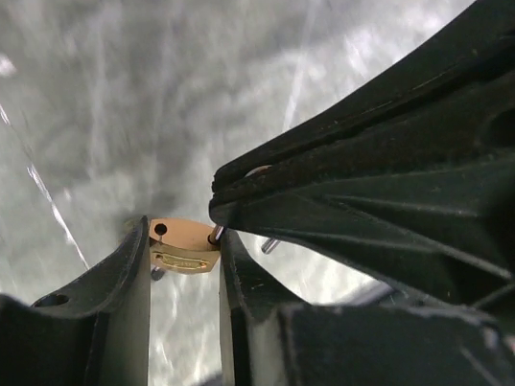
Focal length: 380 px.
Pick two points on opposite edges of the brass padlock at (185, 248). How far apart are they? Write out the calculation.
Real span ≈ 2.3 cm
Opposite edges: (185, 219), (185, 273)
Span in pixels = 273 - 219 = 54 px
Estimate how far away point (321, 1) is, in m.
0.186
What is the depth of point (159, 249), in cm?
14.6
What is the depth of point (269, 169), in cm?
10.3
